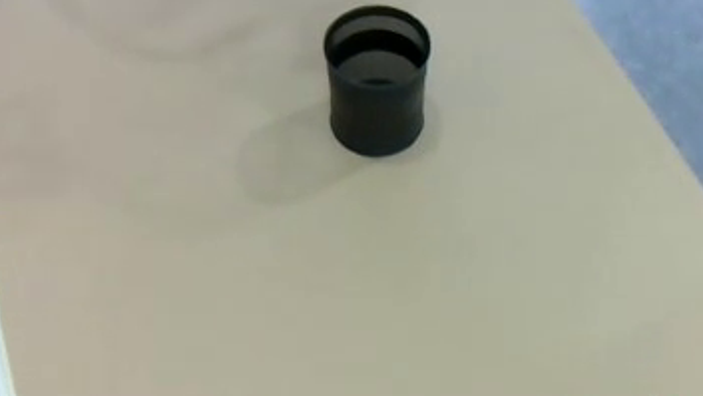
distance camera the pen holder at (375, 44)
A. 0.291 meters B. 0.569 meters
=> B. 0.569 meters
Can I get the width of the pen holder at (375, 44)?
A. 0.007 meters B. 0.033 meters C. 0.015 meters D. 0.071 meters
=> D. 0.071 meters
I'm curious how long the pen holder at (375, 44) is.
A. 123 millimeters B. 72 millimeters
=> A. 123 millimeters
